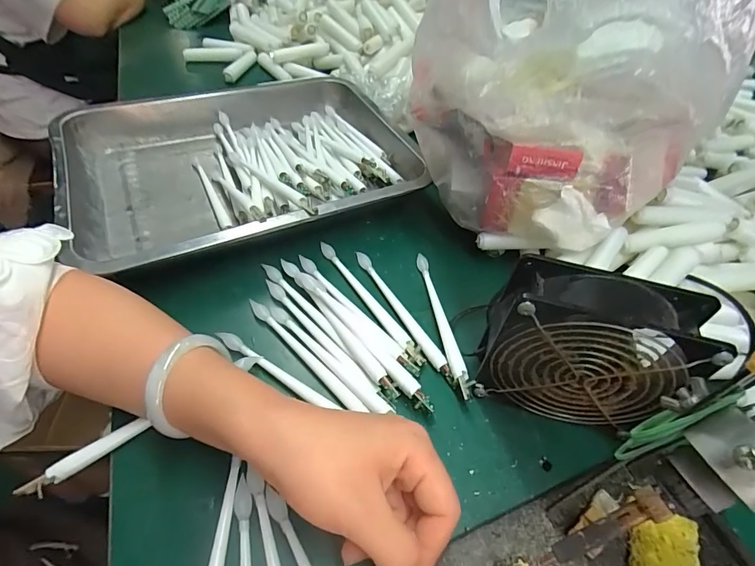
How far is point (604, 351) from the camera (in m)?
0.253
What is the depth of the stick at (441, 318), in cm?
35.3
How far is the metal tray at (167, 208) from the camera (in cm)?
45.7
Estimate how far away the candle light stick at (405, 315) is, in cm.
36.3
